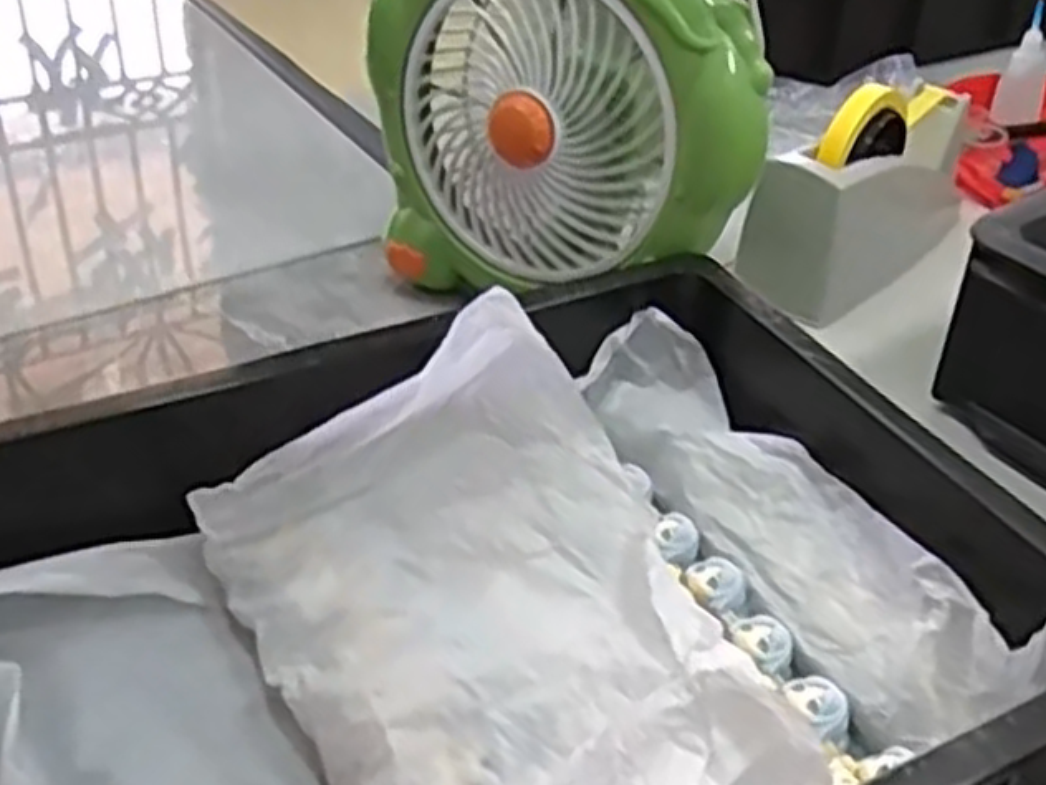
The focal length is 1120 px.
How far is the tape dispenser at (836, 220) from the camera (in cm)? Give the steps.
Edges: (741, 280), (967, 100)
True span ~ 19.9 cm
Span in pixels = sqrt((967 - 741)**2 + (280 - 100)**2) = 289 px
Depth = focal length * true span / span in pixels = 1120 * 19.9 / 289 = 77.1 cm
